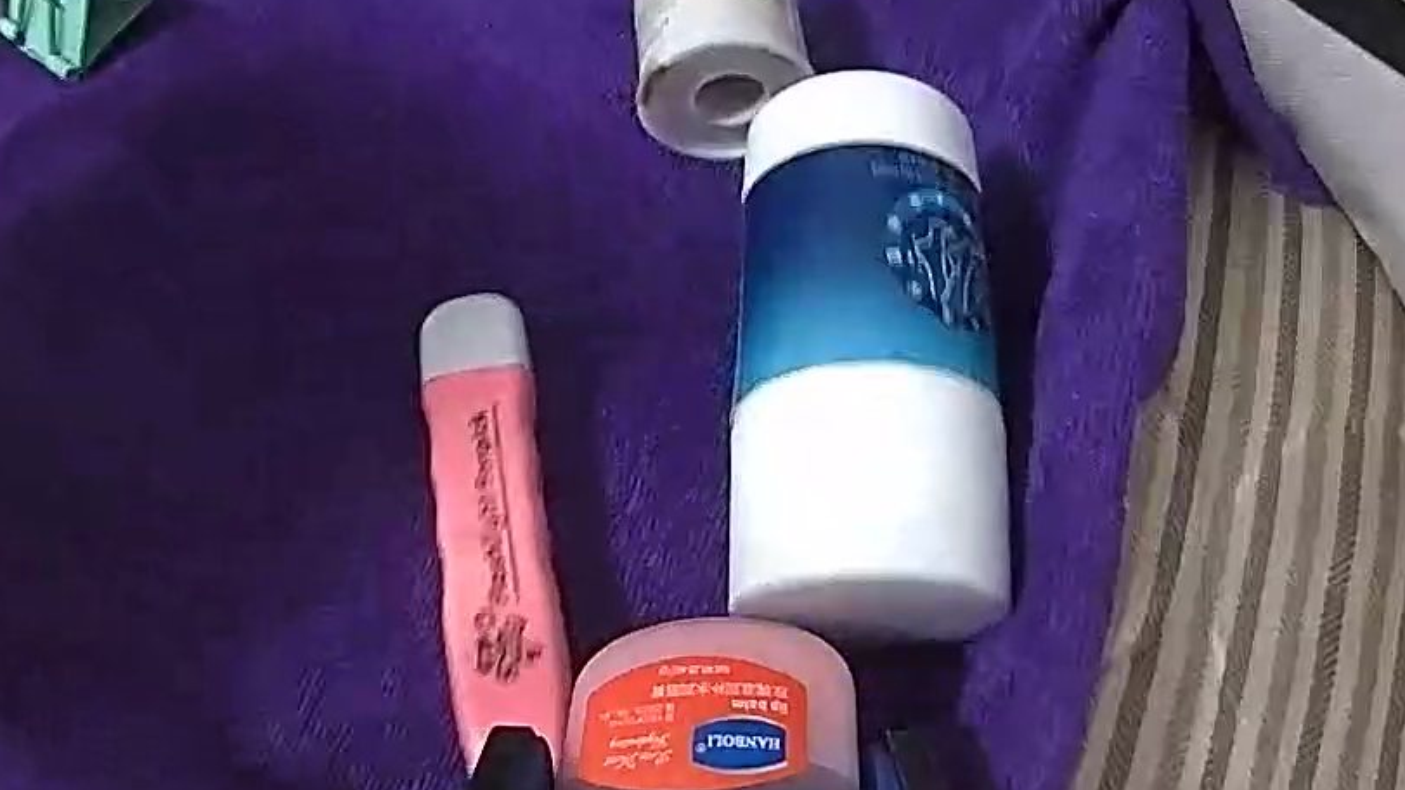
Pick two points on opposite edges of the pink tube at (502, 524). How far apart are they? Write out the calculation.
True span ≈ 1.5 cm
Edge pixels: (436, 533), (546, 519)
Span in the image = √((546 − 436)² + (533 − 519)²) = 111 px
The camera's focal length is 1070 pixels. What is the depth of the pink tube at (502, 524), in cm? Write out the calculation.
Distance from the camera = focal length × true span / span in the image = 1070 × 1.5 / 111 = 14.5 cm
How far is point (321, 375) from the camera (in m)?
0.165
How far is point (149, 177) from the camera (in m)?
0.182
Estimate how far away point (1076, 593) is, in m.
0.118
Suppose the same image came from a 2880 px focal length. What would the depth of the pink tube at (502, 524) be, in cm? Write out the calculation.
Distance from the camera = focal length × true span / span in the image = 2880 × 1.5 / 111 = 38.9 cm
